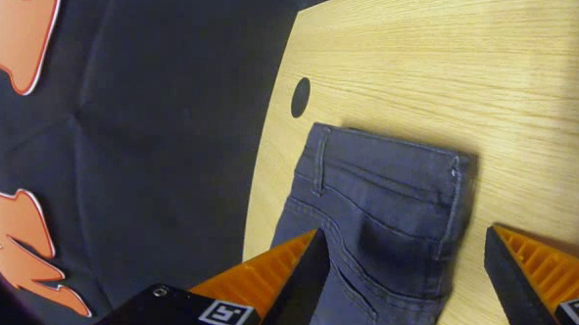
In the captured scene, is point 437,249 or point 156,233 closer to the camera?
point 437,249

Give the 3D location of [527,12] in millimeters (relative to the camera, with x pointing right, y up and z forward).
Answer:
(123, 90, 112)

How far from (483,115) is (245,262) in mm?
146

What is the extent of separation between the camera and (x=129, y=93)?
0.40m

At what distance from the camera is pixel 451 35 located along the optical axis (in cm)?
16.8

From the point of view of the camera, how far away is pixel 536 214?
10.9cm

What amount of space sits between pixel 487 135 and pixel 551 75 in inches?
1.99

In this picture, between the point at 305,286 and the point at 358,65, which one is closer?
the point at 305,286

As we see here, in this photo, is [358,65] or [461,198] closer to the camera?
[461,198]

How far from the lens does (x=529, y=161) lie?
115 millimetres

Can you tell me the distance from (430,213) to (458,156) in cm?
3.9

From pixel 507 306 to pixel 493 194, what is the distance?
2.76 inches

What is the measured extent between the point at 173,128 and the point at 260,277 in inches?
15.13

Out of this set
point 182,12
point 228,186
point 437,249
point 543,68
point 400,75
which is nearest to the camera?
point 543,68

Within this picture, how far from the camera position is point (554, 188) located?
101 millimetres

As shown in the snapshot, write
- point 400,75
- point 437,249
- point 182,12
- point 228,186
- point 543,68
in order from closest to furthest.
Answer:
point 543,68 → point 437,249 → point 400,75 → point 182,12 → point 228,186

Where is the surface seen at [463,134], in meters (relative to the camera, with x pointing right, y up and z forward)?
(0.097, 0.016, 0.156)

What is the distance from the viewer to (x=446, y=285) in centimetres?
15.0

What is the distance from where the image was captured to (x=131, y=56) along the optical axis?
0.39 m

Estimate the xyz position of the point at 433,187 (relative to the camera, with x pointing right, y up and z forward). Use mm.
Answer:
(74, -17, 153)

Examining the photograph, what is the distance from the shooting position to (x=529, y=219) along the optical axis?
11.2 centimetres

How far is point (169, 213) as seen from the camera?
0.49 m

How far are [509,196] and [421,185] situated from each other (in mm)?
49
